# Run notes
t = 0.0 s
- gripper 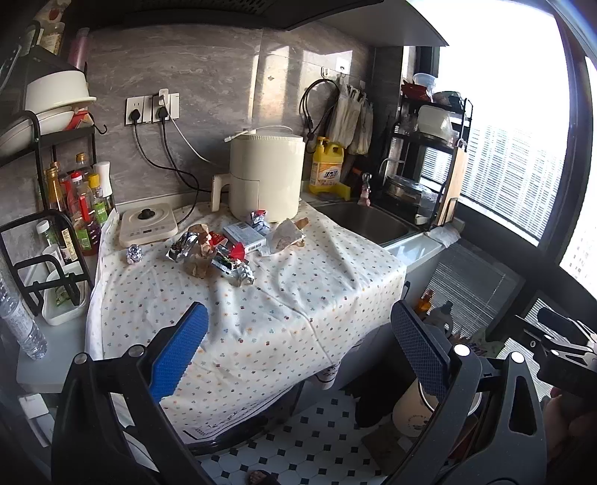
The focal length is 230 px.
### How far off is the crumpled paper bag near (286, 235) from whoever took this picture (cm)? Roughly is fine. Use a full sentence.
The camera sees the crumpled paper bag near (286, 235) at a depth of 56 centimeters.

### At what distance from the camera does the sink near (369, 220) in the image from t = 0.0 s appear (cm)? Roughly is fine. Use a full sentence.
The sink near (369, 220) in the image from t = 0.0 s appears at a camera distance of 94 centimeters.

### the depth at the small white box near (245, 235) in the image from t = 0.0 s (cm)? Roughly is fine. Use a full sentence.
The small white box near (245, 235) in the image from t = 0.0 s appears at a camera distance of 55 centimeters.

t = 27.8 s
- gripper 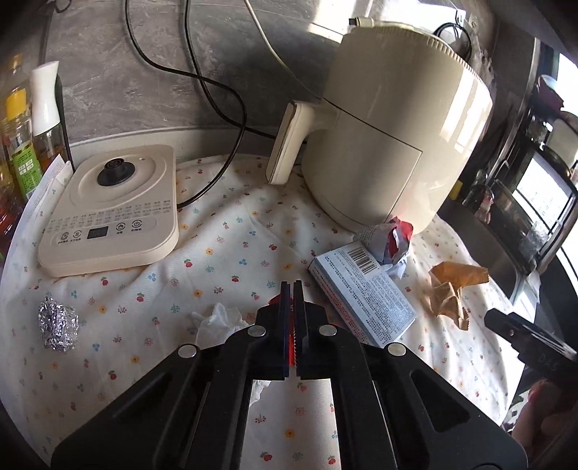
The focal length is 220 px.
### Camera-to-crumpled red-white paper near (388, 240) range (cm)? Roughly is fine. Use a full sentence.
The camera sees the crumpled red-white paper near (388, 240) at a depth of 20 centimeters.

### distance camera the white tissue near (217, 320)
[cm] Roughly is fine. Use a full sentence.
The estimated depth of the white tissue near (217, 320) from the camera is 14 centimeters.

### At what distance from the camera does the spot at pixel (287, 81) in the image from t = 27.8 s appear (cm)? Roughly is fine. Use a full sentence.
The spot at pixel (287, 81) in the image from t = 27.8 s is at a depth of 32 centimeters.

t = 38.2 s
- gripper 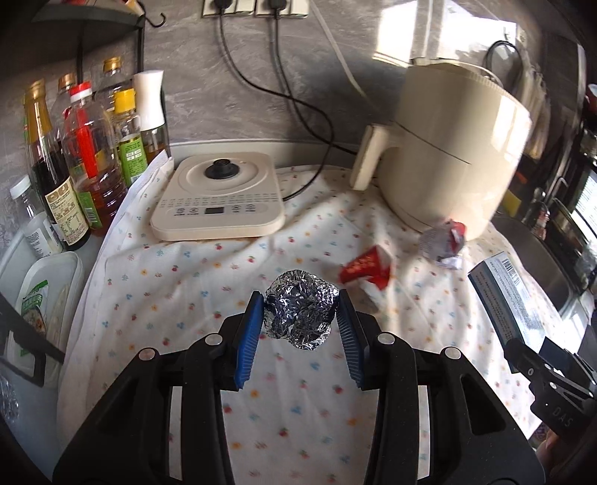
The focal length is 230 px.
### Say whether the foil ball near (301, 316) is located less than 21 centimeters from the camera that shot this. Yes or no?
Yes.

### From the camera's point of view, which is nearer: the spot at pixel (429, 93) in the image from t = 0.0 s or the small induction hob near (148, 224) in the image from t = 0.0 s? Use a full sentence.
Of the spot at pixel (429, 93) in the image from t = 0.0 s and the small induction hob near (148, 224) in the image from t = 0.0 s, the lower depth value goes to the small induction hob near (148, 224) in the image from t = 0.0 s.

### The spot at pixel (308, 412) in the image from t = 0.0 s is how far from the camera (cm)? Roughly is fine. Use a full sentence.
Relative to the camera, the spot at pixel (308, 412) in the image from t = 0.0 s sits at a depth of 94 centimeters.

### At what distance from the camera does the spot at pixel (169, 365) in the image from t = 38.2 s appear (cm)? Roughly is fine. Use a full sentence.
The depth at the spot at pixel (169, 365) in the image from t = 38.2 s is 6 centimeters.

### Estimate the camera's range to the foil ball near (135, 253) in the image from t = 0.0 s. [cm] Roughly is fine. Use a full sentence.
The depth at the foil ball near (135, 253) in the image from t = 0.0 s is 42 centimeters.

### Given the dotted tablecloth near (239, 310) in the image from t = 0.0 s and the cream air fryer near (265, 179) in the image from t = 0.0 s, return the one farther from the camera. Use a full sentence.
Of the dotted tablecloth near (239, 310) in the image from t = 0.0 s and the cream air fryer near (265, 179) in the image from t = 0.0 s, the one farther from the camera is the cream air fryer.

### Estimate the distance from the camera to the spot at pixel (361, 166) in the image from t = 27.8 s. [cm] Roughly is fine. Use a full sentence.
The depth at the spot at pixel (361, 166) in the image from t = 27.8 s is 22 centimeters.

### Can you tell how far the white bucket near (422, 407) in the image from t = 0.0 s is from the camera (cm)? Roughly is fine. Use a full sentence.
Measured from the camera, the white bucket near (422, 407) in the image from t = 0.0 s is 54 centimeters away.

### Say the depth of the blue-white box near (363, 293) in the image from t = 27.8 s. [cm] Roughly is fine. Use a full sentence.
By my estimate, the blue-white box near (363, 293) in the image from t = 27.8 s is 18 centimeters from the camera.

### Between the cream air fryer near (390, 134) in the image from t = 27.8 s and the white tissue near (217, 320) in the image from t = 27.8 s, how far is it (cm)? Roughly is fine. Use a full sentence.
From the white tissue near (217, 320) in the image from t = 27.8 s to the cream air fryer near (390, 134) in the image from t = 27.8 s it is 22 centimeters.

